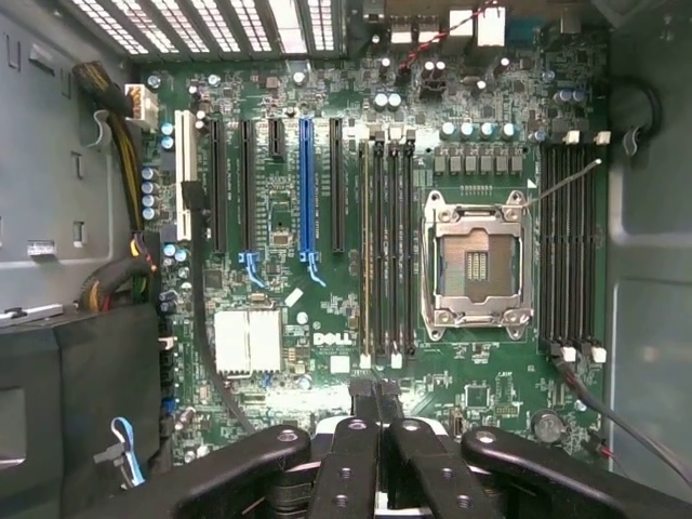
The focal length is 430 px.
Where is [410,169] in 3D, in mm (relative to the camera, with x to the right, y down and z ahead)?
(45, -65, 291)

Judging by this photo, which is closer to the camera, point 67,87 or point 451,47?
point 67,87

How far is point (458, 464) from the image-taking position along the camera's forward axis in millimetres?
88

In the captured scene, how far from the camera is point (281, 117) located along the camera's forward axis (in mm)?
294

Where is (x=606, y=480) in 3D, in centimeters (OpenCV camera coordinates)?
(5.2, 4.3, 8.3)

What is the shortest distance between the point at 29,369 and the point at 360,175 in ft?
0.69

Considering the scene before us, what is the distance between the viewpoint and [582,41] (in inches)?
11.42

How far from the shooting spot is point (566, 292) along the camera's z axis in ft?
0.97

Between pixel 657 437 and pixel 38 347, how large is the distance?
333 millimetres

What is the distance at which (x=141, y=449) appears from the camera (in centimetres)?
25.3

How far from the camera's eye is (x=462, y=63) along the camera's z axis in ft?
0.95

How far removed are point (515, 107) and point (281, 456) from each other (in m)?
0.28

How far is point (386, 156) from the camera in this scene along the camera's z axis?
0.958 ft

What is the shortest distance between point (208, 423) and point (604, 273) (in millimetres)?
300

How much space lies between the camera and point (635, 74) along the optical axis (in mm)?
267

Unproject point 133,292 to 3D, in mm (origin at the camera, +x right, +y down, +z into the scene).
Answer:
(-134, 17, 268)

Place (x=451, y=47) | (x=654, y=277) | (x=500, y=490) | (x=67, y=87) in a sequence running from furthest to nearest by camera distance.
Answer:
(x=451, y=47), (x=654, y=277), (x=67, y=87), (x=500, y=490)

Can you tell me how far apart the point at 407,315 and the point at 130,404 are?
180 mm

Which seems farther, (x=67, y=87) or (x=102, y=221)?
(x=102, y=221)

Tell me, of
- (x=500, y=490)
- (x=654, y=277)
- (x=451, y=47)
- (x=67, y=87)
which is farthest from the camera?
(x=451, y=47)

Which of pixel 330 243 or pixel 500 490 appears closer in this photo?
pixel 500 490

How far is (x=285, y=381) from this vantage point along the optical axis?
11.80 inches
